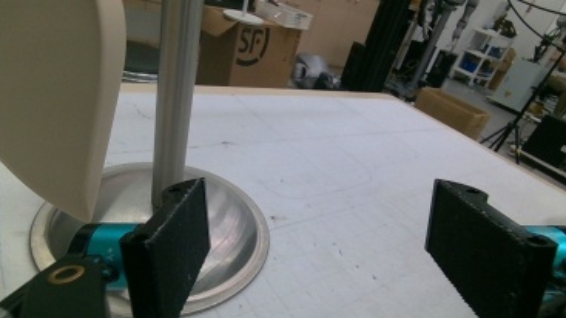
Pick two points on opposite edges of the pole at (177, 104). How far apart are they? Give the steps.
Real span ≈ 1.7 cm
Edge pixels: (156, 103), (190, 106)
Apparent span = √((190 - 156)² + (106 - 103)²) = 34 px
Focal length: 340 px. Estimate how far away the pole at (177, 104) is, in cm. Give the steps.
Depth = focal length · real span / apparent span = 340 · 1.7 / 34 = 17.0 cm
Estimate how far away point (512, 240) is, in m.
0.069
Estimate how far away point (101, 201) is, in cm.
23.1
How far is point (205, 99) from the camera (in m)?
0.431
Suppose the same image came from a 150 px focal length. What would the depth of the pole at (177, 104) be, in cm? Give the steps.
Depth = focal length · real span / apparent span = 150 · 1.7 / 34 = 7.5 cm
